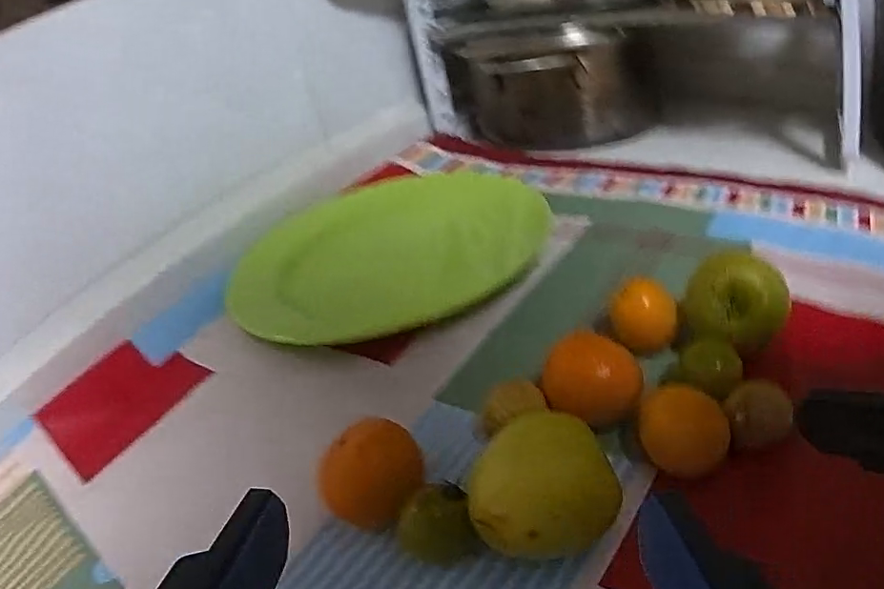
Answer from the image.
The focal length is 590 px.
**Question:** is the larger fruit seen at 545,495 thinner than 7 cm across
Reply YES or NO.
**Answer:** YES

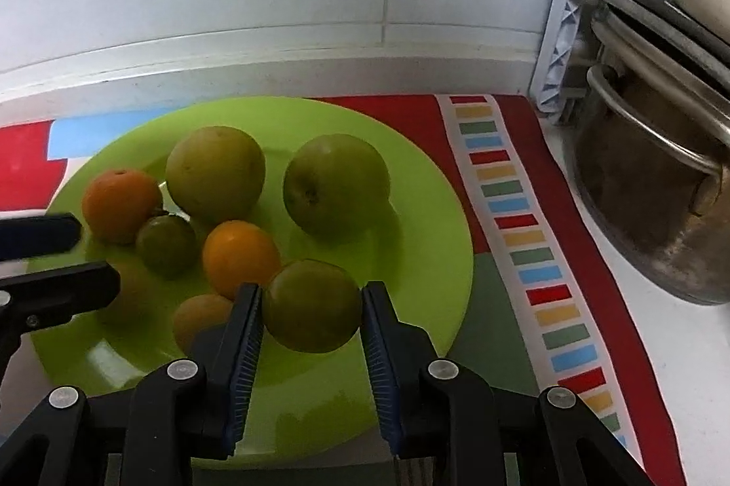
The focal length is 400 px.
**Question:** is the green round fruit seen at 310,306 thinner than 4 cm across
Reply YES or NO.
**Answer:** YES

